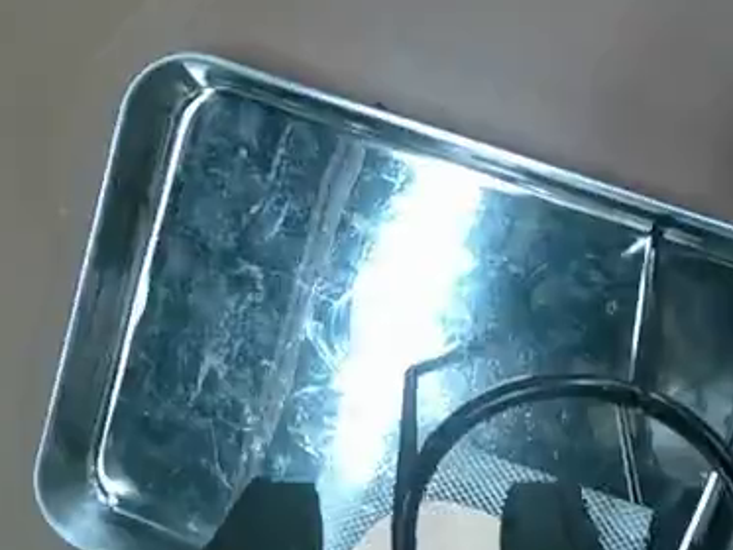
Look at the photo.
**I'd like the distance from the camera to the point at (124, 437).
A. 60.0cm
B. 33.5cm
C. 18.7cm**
B.

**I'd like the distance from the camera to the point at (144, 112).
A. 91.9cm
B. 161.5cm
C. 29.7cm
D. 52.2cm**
C.

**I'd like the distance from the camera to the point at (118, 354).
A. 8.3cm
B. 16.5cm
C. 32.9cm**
C.

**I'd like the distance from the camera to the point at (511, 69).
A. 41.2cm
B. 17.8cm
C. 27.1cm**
C.

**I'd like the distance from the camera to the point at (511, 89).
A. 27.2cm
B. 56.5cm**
A.

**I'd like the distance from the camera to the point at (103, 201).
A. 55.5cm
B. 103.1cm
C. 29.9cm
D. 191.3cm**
C.

